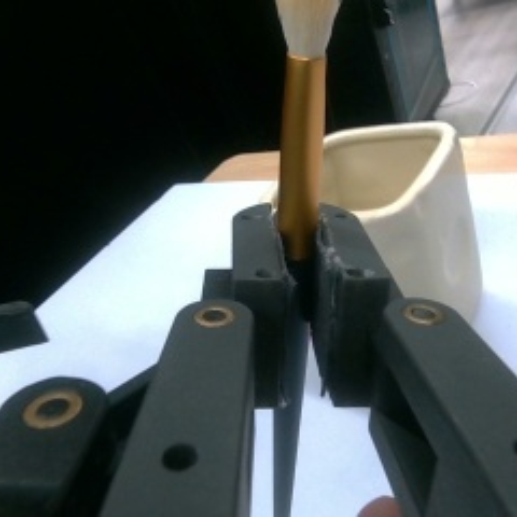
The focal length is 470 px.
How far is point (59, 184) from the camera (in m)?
1.137
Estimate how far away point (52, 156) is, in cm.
112.0
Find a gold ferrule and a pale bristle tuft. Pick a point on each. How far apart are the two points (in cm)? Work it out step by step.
Gold ferrule: pixel (304, 80), depth ≈ 9.7 cm
Pale bristle tuft: pixel (311, 37), depth ≈ 9.2 cm
Difference in the image plane ≈ 0.7 cm
Depth difference = 9.7 − 9.2 = 0.5 cm
Distance = √(difference in the image plane² + depth difference²) = √(0.7² + 0.5²) = 0.9 cm
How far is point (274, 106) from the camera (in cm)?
140.4
